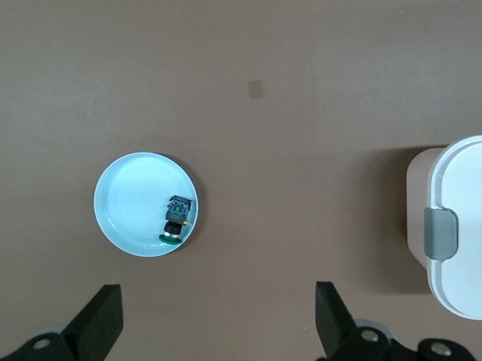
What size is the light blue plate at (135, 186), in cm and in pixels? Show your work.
Physical size ≈ 18.2 cm
Edges: (146, 152), (146, 256)
Apparent size = 256 − 152 = 104 px
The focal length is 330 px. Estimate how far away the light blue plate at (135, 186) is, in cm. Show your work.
Depth = focal length × physical size / apparent size = 330 × 18.2 / 104 = 57.8 cm
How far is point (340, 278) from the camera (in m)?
0.573
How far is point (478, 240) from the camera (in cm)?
40.4
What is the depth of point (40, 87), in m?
0.576
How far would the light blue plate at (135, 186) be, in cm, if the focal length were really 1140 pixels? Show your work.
Depth = focal length × physical size / apparent size = 1140 × 18.2 / 104 = 199.5 cm
